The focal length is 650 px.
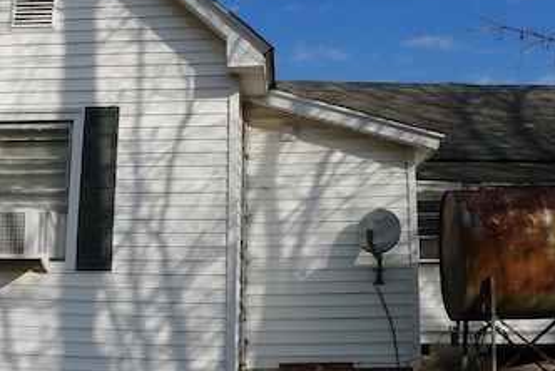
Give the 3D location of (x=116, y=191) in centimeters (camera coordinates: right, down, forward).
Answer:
(-191, 7, 765)

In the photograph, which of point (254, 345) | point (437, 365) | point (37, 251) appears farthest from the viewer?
point (437, 365)

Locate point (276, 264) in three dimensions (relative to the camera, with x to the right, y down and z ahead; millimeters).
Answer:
(-14, 1099, 9039)

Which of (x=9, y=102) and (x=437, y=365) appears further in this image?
(x=437, y=365)

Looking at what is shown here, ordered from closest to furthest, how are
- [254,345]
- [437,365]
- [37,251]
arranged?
[37,251]
[254,345]
[437,365]

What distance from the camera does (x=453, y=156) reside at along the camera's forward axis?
13.0 meters

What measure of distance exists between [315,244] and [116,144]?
3.09 meters

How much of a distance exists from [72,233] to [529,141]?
1015 cm

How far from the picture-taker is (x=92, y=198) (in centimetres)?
754

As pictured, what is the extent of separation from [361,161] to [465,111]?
24.4ft

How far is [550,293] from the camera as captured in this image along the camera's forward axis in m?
7.50

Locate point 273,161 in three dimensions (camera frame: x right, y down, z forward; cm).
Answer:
(-6, -35, 934)

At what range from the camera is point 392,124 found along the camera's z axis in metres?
8.87

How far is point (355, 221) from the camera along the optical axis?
29.8 ft

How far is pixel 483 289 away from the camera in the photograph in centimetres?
749

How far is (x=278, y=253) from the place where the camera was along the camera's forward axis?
9075 millimetres

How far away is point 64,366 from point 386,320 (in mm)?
4116

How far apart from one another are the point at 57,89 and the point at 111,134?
37.2 inches

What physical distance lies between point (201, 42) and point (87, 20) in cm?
148

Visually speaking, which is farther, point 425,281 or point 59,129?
point 425,281

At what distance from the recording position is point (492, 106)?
1612cm

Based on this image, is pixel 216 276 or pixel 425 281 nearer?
pixel 216 276

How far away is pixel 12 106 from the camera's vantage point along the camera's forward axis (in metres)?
7.91
